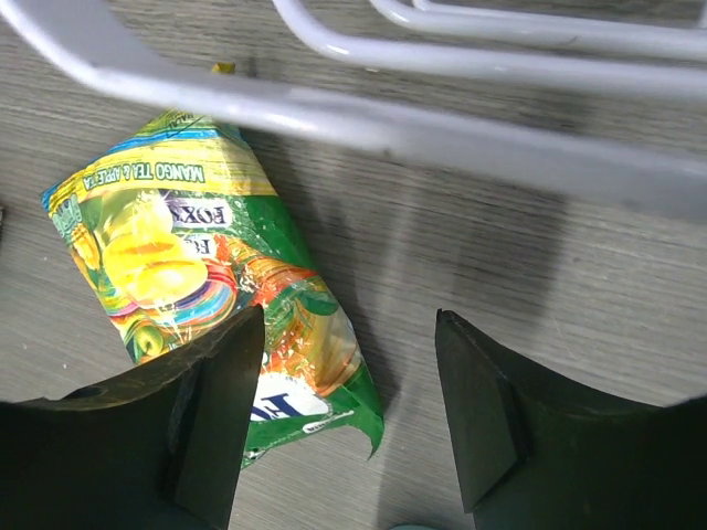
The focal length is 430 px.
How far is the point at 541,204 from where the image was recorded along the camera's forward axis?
5.40 inches

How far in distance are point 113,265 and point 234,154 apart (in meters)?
0.079

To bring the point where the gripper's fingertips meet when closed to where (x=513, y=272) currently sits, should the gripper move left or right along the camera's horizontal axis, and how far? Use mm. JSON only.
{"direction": "right", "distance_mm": 57}

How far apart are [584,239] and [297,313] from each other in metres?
0.101

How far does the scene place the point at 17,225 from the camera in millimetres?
236

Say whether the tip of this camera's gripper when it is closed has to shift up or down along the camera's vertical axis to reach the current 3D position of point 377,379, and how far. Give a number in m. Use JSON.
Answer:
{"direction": "down", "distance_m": 0.032}

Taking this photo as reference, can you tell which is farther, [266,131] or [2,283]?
[2,283]

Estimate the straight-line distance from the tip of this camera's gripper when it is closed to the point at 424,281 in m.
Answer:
0.033

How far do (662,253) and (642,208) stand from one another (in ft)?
0.055

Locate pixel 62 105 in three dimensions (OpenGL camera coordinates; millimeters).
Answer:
(-131, 71, -192)

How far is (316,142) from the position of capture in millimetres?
156

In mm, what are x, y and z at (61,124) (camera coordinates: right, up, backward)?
(-135, 64, -196)

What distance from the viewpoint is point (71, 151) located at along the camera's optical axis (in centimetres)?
20.1

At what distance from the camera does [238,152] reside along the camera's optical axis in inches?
5.61

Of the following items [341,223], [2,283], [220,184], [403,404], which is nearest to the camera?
[220,184]

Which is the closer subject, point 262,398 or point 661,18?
point 661,18

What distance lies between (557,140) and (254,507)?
258 mm

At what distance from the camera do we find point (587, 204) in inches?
5.21

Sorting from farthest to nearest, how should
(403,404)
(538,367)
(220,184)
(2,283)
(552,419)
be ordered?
(2,283)
(403,404)
(220,184)
(538,367)
(552,419)

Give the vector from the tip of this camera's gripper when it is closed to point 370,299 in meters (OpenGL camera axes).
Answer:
(0.009, 0.004, -0.025)

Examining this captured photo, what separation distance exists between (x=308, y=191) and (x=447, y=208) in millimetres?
53

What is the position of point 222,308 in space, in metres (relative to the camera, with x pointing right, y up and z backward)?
(-0.052, -0.017, -0.170)

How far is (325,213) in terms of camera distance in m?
0.166

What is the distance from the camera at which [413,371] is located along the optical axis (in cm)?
18.0

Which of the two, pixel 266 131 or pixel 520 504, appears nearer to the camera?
pixel 520 504

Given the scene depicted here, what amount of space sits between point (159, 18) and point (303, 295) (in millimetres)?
116

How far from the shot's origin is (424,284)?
16.3 cm
